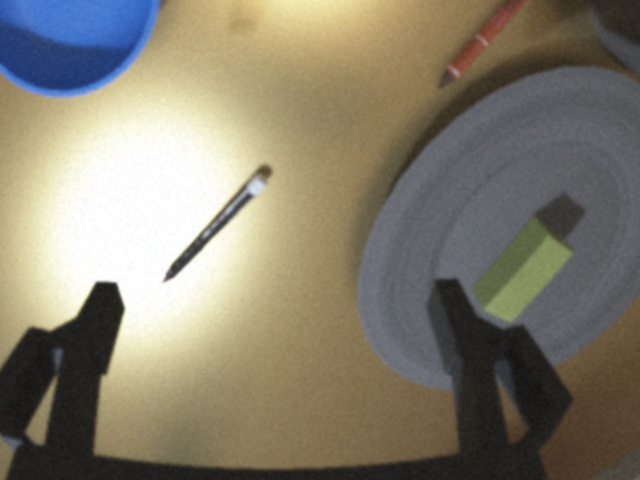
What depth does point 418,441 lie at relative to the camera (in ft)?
1.33

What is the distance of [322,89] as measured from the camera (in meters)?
0.21

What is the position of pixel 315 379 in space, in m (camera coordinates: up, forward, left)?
(-0.105, 0.331, 0.002)

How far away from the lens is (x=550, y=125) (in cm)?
22.5

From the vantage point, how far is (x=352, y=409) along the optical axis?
0.36m

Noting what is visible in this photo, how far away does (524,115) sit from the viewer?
217 millimetres

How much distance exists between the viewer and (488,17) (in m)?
0.20

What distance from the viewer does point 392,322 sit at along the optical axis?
11.28 inches

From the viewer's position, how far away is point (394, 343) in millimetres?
297
